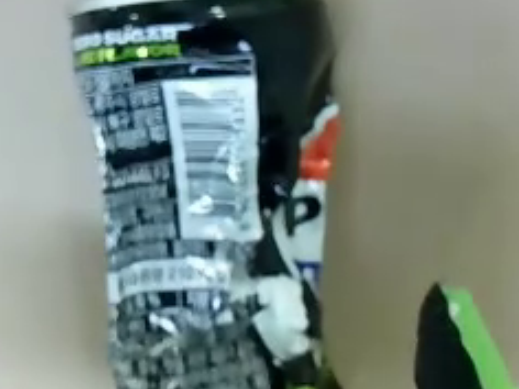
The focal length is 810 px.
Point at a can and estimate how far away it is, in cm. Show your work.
Position in the image: (212, 269)
Edges: (107, 269), (321, 243)
Apparent size = sqrt((321 - 107)^2 + (269 - 243)^2) = 216 px
Real size ≈ 4.1 cm
Depth = focal length * real size / apparent size = 810 * 4.1 / 216 = 15.4 cm
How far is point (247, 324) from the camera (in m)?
0.147
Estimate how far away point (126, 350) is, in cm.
15.0
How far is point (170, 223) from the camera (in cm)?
14.3
